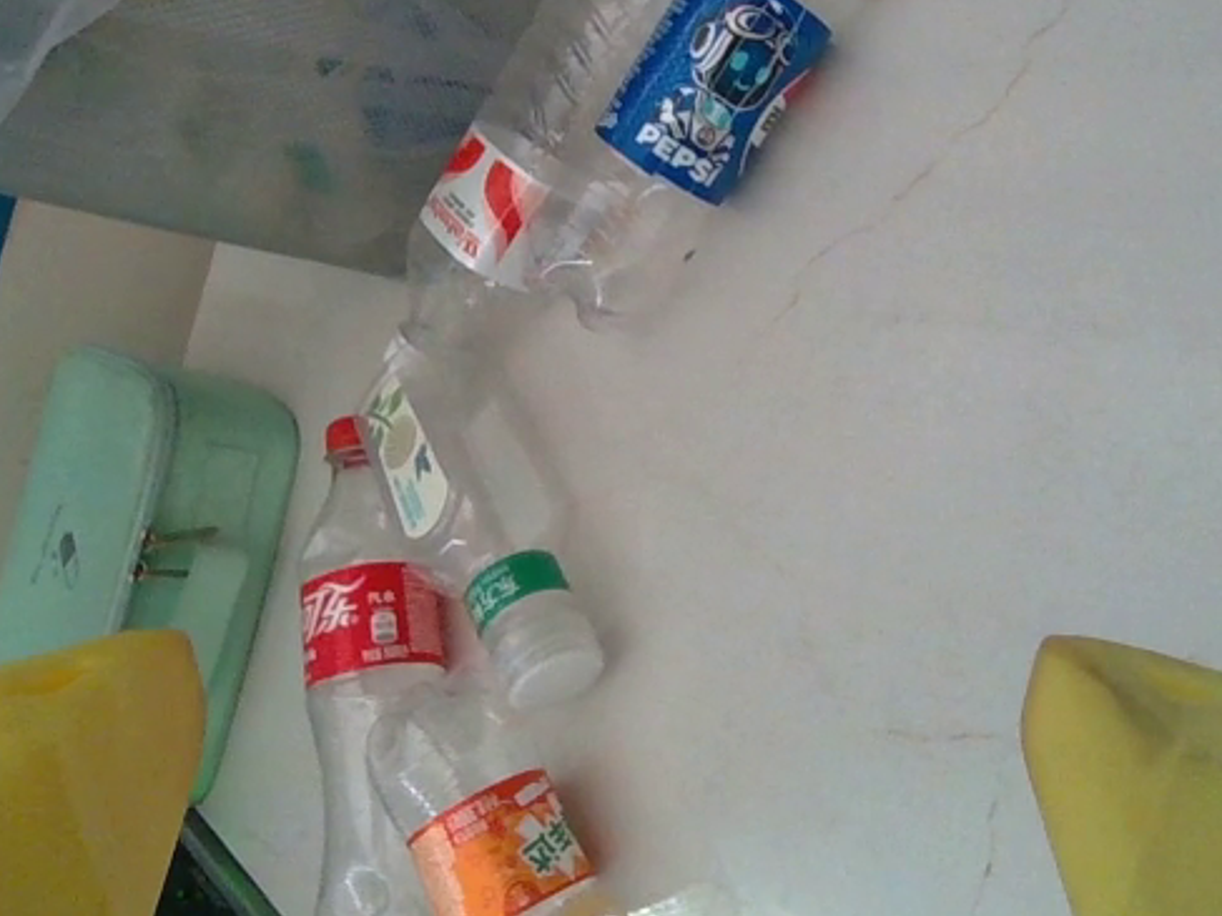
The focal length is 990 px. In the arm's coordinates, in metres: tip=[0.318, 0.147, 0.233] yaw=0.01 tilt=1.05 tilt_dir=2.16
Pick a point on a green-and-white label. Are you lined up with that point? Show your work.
Green-and-white label: pixel (530, 573)
Going straight down, the gripper lands at: (1214, 683)
Offset right in the picture ≈ -0.213 m
Offset up in the picture ≈ 0.038 m
Picture right, in the arm's axes = (cos(yaw), sin(yaw)) = (cos(0.01), sin(0.01)) = (1.000, 0.010)
Picture up, in the arm's axes = (-sin(yaw), cos(yaw)) = (-0.010, 1.000)
Move = offset right · picture right + offset up · picture up = -0.213 · (1.000, 0.010) + 0.038 · (-0.010, 1.000) = (-0.213, 0.036) m
Goal = tip + move = (0.318, 0.147) + (-0.213, 0.036) = (0.105, 0.183) m
Distance to move = √((-0.213)² + 0.036²) = 0.216 m
Lined up (within 0.02 m)? 0.216 ≥ 0.02, so no
